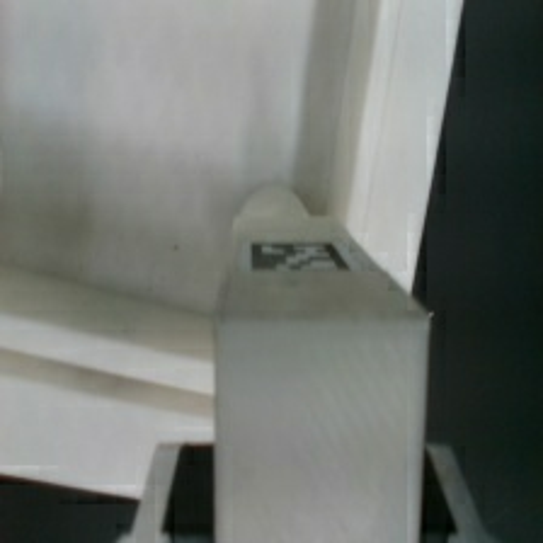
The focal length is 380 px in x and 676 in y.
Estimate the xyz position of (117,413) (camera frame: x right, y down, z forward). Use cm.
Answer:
(-5.3, 2.8, 12.9)

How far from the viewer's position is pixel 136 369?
12.7 cm

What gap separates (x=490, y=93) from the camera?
0.160 metres

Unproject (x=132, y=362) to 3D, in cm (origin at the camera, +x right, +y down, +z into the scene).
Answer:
(-4.7, 1.8, 12.7)

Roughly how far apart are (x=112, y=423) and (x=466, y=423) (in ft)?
0.517

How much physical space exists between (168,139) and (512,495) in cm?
19.5

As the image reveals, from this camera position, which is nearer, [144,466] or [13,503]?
[144,466]

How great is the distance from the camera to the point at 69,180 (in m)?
0.138

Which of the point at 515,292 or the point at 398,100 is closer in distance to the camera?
the point at 398,100

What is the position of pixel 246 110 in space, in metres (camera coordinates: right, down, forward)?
(-0.011, -0.033, 0.143)

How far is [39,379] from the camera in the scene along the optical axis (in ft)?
0.405

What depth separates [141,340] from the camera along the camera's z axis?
0.128 metres

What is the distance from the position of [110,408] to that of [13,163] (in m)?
0.060

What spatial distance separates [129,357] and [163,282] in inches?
1.03

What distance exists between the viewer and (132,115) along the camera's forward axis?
137mm

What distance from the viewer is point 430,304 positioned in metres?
0.172

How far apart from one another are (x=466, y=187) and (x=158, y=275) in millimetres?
130

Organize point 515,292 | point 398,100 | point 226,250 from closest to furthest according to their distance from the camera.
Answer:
point 398,100 → point 226,250 → point 515,292

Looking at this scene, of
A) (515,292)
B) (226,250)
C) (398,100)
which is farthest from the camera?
(515,292)

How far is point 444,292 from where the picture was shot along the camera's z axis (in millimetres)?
172

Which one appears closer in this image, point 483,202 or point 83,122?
point 83,122

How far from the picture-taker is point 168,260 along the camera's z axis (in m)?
0.147

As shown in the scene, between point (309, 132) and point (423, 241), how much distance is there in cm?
5.9
